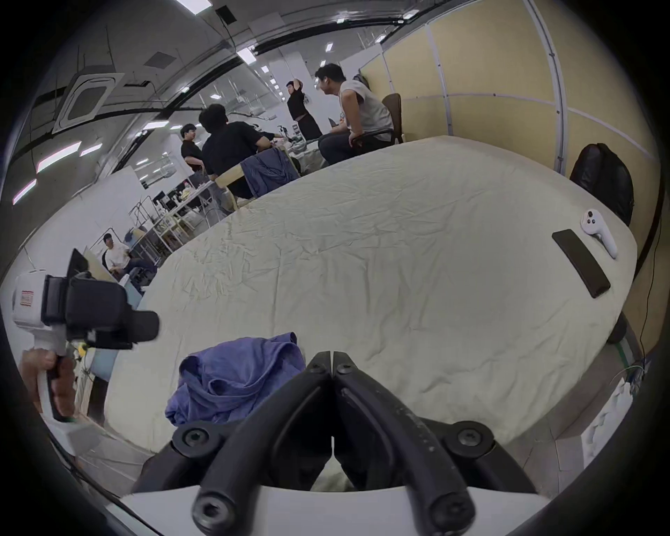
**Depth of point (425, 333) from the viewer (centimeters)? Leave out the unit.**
23.8

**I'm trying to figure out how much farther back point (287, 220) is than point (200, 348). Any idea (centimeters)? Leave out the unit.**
28.0

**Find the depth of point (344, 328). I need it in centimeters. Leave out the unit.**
28.9

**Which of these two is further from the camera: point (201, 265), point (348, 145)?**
point (348, 145)

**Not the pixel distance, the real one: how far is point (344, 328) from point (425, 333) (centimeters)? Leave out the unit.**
11.7

